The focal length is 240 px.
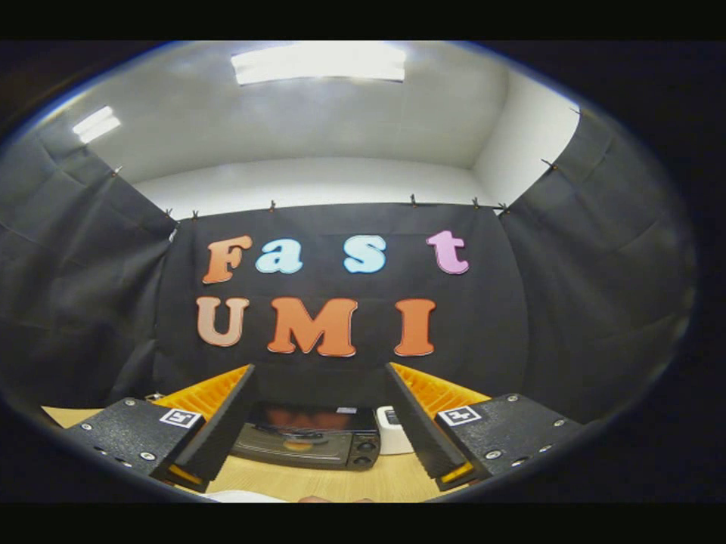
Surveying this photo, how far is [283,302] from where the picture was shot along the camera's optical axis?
96.5 cm

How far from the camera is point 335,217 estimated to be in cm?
113.4

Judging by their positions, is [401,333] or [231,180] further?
[231,180]

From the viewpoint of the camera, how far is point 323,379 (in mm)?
859

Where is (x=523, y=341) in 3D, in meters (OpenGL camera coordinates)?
(0.746, -0.346, -0.874)

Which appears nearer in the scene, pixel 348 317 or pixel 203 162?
pixel 348 317

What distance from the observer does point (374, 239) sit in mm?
1098

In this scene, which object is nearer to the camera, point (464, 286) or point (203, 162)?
point (464, 286)

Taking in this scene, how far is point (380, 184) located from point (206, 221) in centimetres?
164.2

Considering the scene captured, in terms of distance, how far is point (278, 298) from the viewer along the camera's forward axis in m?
0.972

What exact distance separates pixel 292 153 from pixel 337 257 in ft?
6.064

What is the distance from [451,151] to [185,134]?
2.812m

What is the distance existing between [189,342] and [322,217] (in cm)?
96.7

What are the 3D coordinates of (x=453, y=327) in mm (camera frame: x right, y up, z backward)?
(389, -262, -957)

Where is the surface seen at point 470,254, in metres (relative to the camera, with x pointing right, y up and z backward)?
(0.519, 0.097, -1.081)

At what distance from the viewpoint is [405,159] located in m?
2.436

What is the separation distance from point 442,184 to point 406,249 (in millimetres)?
1730

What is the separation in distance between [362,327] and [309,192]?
5.396 feet

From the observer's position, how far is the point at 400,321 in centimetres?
96.0

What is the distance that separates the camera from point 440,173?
2434mm

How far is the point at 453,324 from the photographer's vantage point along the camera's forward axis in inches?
37.84
